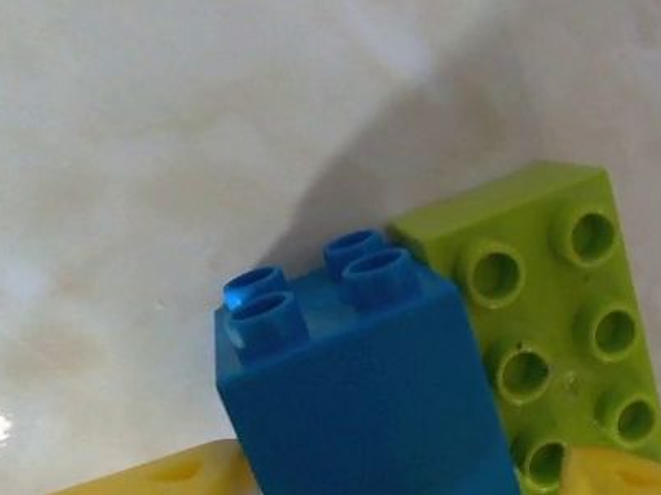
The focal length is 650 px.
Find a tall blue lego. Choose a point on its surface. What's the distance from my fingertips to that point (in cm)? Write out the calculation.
Where the fingertips would meet: at (409, 475), depth ≈ 9.4 cm
Tall blue lego: at (365, 423), depth ≈ 8.1 cm
Forward = object depth − fingertip depth = 8.1 − 9.4 = -1.3 cm
Right of the fingertips ≈ -0.6 cm
Down from the fingertips ≈ -1.1 cm
Total distance = √(forward² + right² + down²) = √((-1.3)² + (-0.6)² + (-1.1)²) = 1.8 cm
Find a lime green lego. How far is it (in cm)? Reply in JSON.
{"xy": [571, 333], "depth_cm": 10.1}
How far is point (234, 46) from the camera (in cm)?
9.9
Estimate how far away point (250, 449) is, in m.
0.08
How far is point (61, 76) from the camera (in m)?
0.09
